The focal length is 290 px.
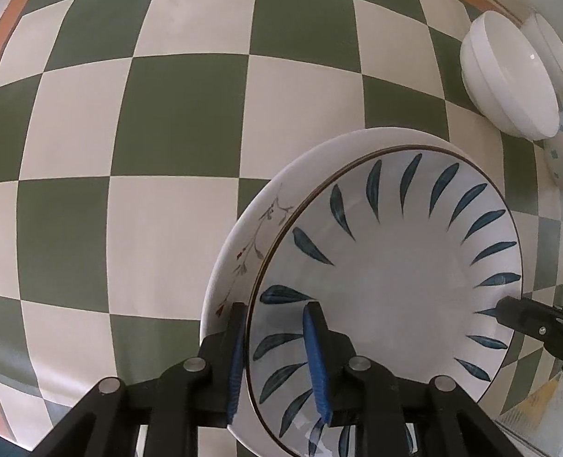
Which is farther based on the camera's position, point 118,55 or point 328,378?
point 118,55

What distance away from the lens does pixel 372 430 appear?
0.049 metres

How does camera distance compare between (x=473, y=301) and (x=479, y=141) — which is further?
(x=479, y=141)

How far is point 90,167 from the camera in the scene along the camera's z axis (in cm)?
13.6

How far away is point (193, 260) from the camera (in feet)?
0.489

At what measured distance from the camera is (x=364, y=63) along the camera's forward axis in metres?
0.167

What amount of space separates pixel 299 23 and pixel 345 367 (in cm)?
19.8

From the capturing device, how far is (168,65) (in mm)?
143

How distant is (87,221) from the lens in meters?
0.137

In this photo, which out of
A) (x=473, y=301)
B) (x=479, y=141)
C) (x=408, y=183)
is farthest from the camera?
(x=479, y=141)

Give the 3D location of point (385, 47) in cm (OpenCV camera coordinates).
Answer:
(7.7, -13.4, 17.0)

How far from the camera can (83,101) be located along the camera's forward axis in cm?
13.3

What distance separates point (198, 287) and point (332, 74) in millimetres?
154

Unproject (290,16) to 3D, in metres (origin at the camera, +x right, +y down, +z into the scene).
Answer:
(0.007, -0.146, 0.156)

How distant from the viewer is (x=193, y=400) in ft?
0.204

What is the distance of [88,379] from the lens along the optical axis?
0.446 ft

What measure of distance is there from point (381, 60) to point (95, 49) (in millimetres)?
199

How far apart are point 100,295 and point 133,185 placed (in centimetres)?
6.7

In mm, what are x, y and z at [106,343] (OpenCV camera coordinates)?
(-107, 70, 139)

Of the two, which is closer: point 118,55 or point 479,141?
point 118,55

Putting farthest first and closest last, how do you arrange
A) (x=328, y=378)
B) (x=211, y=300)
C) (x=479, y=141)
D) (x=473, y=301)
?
(x=479, y=141) → (x=473, y=301) → (x=211, y=300) → (x=328, y=378)

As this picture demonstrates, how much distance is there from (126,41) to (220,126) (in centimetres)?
9.6
